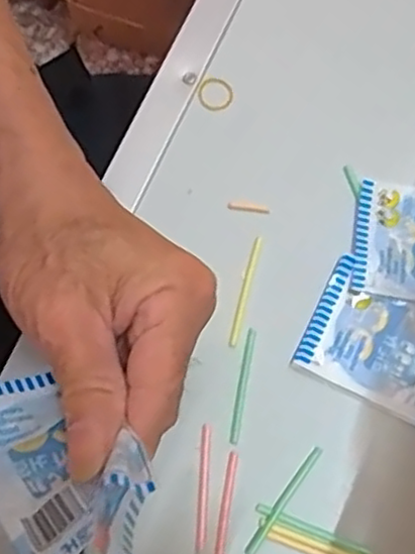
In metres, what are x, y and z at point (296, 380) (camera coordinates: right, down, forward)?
(0.045, 0.053, 0.344)

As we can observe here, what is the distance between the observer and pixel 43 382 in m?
0.29

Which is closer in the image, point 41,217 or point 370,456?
point 41,217

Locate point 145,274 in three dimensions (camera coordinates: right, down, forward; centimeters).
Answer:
(-2.3, 0.0, 26.3)

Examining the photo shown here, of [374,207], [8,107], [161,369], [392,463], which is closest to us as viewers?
[161,369]

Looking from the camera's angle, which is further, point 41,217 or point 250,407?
point 250,407

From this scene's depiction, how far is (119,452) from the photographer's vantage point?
0.23m

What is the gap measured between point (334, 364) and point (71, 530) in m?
0.16

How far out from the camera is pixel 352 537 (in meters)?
0.32

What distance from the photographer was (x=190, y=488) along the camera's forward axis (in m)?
0.34

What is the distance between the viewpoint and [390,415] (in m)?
0.34

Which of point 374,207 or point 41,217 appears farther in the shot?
point 374,207

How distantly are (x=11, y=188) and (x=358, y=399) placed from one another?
18.9cm

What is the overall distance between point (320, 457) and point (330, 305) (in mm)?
78

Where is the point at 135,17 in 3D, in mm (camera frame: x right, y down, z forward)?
(-83, -309, 855)

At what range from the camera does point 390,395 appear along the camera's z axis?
340 mm

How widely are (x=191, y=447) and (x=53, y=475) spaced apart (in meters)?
0.10

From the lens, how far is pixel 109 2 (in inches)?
34.00

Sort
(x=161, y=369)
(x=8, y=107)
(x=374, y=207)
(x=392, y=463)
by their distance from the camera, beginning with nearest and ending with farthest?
(x=161, y=369) < (x=8, y=107) < (x=392, y=463) < (x=374, y=207)

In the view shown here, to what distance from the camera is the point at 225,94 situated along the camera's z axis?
0.40m

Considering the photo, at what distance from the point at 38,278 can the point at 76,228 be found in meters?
0.02

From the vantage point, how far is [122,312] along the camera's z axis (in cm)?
26.3

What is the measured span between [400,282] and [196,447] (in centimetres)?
13.6
